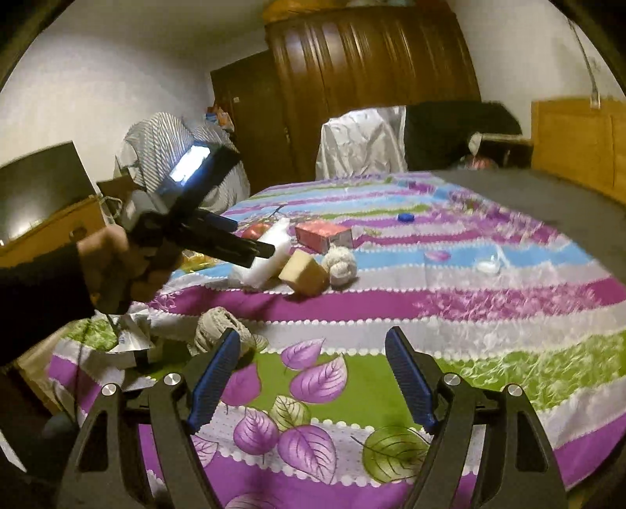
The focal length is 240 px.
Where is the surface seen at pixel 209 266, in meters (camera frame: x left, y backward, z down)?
(0.191, -0.420, -0.001)

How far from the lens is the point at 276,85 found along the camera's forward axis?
6.963 ft

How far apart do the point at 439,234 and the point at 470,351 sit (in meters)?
0.280

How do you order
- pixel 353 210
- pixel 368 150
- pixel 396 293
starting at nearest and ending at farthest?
pixel 396 293, pixel 353 210, pixel 368 150

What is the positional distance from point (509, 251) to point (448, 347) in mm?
251

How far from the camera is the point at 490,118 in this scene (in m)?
1.130

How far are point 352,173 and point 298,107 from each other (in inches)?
37.12

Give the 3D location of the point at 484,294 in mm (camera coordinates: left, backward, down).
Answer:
(-194, -220, 31)

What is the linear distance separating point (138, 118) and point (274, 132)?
60.11 inches

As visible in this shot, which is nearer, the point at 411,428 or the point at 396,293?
the point at 411,428

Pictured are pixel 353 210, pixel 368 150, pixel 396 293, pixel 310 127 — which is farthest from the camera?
pixel 310 127

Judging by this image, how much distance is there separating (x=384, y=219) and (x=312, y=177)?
176.8 cm

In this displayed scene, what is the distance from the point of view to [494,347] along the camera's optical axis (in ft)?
0.501

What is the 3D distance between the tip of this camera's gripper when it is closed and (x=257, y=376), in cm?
8.0

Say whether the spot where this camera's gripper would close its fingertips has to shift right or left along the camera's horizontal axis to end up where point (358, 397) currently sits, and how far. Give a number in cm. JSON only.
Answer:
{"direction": "right", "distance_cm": 3.0}

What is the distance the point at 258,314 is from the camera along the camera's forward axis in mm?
257

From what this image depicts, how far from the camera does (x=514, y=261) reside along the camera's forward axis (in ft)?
0.858

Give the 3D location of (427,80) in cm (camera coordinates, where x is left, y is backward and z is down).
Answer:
(-101.8, -146.8, -166.4)

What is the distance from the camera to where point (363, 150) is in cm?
148.5

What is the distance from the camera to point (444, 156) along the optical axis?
1.370 metres

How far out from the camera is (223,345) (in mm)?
99

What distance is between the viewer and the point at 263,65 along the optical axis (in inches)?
78.86

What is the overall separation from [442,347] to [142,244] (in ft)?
0.854

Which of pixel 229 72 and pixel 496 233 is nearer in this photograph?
pixel 496 233

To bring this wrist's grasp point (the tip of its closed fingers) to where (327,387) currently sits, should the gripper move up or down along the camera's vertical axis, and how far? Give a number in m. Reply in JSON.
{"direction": "down", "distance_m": 0.049}

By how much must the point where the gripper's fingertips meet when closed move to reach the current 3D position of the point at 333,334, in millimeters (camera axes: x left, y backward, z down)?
(-17, -79, 24)

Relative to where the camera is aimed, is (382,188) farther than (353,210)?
Yes
